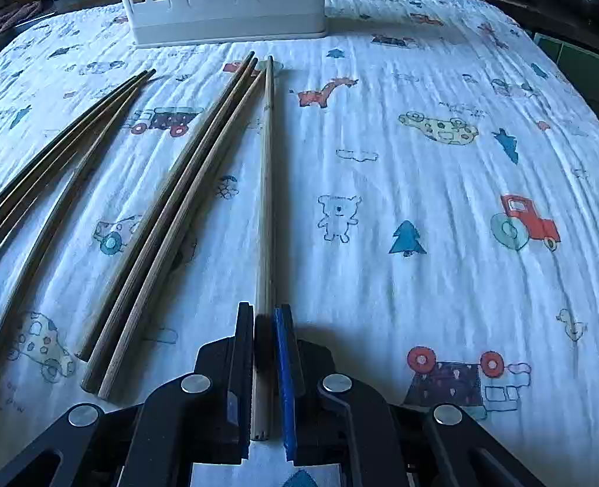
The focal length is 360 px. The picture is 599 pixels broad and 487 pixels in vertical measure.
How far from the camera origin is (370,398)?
2.99 inches

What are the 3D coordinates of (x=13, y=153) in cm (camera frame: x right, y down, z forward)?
(-21.5, -6.7, 20.5)

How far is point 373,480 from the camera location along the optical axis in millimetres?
53

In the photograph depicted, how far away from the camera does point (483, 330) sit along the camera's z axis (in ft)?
0.429

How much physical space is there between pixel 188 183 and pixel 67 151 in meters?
0.100

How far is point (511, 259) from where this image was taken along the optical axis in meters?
0.149

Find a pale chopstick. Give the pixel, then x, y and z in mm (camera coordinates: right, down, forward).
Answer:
(268,178), at (-15, -32, 174)

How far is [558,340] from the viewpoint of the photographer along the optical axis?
0.125 metres

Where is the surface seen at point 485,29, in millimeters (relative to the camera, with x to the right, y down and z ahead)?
(222, -237, 321)

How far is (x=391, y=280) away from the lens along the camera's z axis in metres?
0.145

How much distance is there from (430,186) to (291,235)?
0.077 metres

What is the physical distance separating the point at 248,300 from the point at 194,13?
266mm

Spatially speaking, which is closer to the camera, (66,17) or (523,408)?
(523,408)

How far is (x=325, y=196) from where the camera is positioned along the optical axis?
0.171m

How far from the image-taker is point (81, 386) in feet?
0.371

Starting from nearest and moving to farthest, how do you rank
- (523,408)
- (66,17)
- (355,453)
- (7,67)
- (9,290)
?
(355,453) < (523,408) < (9,290) < (7,67) < (66,17)

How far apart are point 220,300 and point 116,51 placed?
0.309 metres

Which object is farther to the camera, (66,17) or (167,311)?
(66,17)
